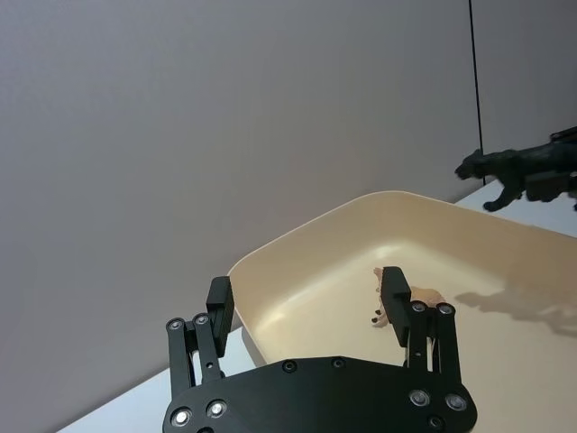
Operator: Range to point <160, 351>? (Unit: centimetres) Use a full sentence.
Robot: The picture puts point <160, 351> at a depth of 37.6 cm.
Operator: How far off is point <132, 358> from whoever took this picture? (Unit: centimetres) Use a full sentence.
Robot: From the viewpoint of this photo, point <132, 358> is 36.2 cm away.
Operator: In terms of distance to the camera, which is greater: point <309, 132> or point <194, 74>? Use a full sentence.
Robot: From the camera's viewpoint, the farther of point <309, 132> and point <194, 74> is point <309, 132>.
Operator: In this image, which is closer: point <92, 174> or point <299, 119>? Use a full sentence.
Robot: Measured from the camera, the closer of point <92, 174> and point <299, 119> is point <92, 174>.
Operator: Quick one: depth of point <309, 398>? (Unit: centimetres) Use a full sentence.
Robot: Measured from the camera, point <309, 398> is 10.4 cm away.
